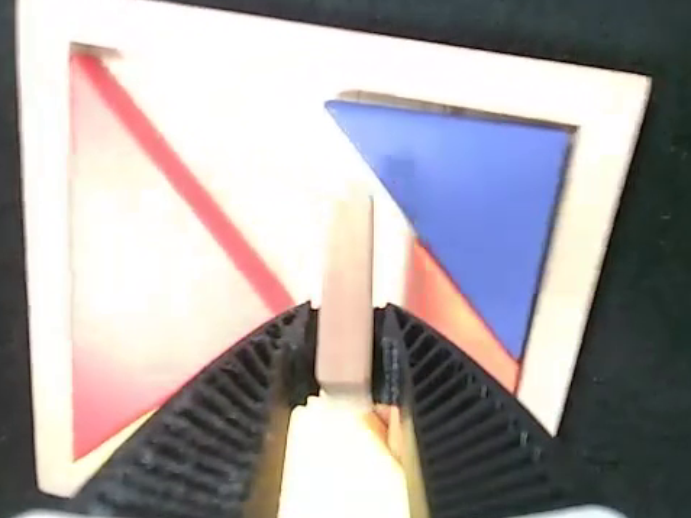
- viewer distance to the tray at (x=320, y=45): 13 cm
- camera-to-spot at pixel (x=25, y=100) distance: 14 cm
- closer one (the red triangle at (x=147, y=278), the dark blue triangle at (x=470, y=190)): The dark blue triangle
